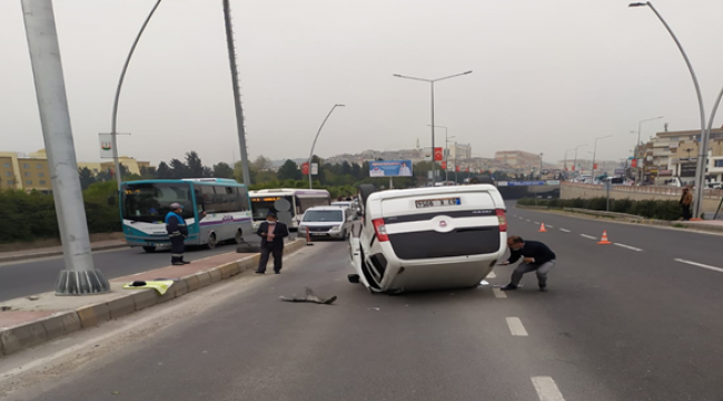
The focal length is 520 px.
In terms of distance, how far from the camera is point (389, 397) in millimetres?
3998

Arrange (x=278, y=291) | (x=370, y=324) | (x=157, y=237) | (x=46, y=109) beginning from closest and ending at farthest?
1. (x=370, y=324)
2. (x=46, y=109)
3. (x=278, y=291)
4. (x=157, y=237)

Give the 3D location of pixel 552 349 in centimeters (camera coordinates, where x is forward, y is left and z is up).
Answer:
(517, -190, -148)

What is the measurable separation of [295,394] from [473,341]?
7.29 feet

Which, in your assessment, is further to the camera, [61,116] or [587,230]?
[587,230]

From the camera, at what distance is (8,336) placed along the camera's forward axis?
18.4 ft

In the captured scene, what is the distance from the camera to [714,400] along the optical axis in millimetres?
3748

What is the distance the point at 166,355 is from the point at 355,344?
1960 mm

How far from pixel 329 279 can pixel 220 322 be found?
13.9 ft

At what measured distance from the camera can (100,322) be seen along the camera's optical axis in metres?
7.09

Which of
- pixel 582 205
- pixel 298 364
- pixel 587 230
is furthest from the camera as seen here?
pixel 582 205

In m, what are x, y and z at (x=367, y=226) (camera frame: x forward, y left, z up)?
(7.90, -0.09, -0.40)

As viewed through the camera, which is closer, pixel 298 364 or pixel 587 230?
pixel 298 364

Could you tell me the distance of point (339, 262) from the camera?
1471cm

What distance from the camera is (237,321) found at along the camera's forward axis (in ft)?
23.0

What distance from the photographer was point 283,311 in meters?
7.56

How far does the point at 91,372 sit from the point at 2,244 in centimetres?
1894

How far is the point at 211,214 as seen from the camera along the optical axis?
20.5 meters

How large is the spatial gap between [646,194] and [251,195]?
4305cm

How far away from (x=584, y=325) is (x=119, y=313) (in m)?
6.29

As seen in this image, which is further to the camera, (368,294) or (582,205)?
(582,205)

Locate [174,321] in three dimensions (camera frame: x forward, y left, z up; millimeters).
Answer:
(7203, 2600, -1674)

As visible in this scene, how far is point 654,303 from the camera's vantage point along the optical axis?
7.07 meters
